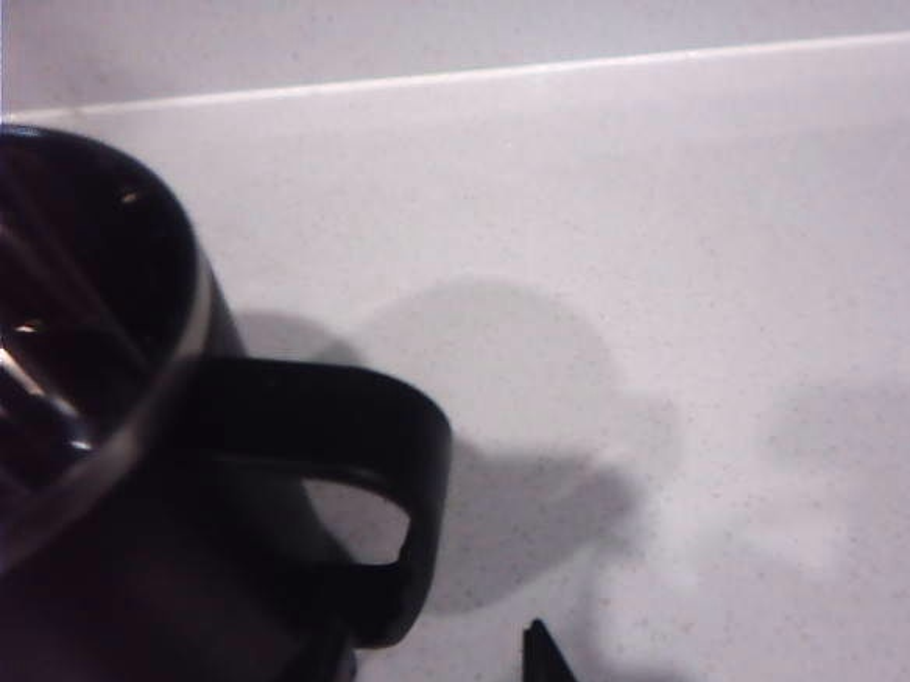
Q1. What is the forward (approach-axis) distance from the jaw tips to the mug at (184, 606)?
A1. 9 mm

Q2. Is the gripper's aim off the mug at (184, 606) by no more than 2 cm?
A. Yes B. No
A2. B

